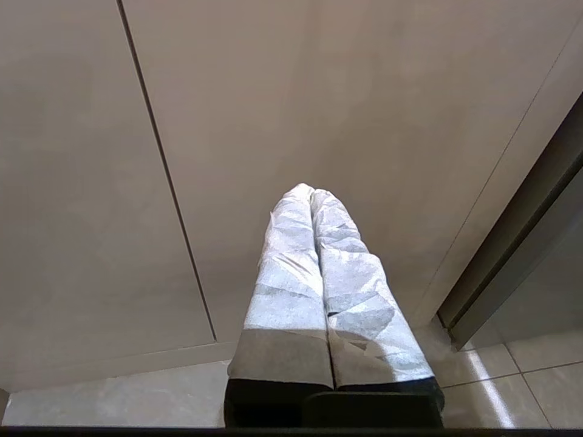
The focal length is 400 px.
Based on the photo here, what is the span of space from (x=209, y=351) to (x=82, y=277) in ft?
1.31

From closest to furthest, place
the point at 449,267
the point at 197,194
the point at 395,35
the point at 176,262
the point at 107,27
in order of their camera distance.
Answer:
1. the point at 107,27
2. the point at 395,35
3. the point at 197,194
4. the point at 176,262
5. the point at 449,267

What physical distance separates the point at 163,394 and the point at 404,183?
28.88 inches

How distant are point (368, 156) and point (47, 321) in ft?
2.02

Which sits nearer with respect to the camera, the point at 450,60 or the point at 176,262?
the point at 450,60

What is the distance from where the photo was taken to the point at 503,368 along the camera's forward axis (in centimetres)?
98.8

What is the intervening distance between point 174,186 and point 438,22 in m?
0.35

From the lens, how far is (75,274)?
59.3 cm

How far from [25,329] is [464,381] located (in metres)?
0.96

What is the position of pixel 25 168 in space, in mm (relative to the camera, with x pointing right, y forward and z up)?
(-298, 429, 56)

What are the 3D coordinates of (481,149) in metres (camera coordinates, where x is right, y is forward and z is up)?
(0.266, 0.565, 0.098)

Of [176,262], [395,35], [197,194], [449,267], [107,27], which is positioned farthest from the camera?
[449,267]

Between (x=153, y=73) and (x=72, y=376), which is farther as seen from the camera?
(x=72, y=376)

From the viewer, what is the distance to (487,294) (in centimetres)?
83.2

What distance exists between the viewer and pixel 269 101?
435 mm

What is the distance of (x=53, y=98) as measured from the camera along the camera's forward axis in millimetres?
376

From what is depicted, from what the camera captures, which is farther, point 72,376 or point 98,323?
point 72,376

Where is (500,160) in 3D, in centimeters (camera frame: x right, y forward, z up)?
(30.7, 59.5, 8.6)

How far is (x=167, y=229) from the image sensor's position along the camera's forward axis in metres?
0.56

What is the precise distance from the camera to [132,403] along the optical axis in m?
0.90

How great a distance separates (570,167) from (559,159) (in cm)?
1.9

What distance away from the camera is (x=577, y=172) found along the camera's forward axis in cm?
59.2

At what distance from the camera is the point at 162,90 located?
0.40m
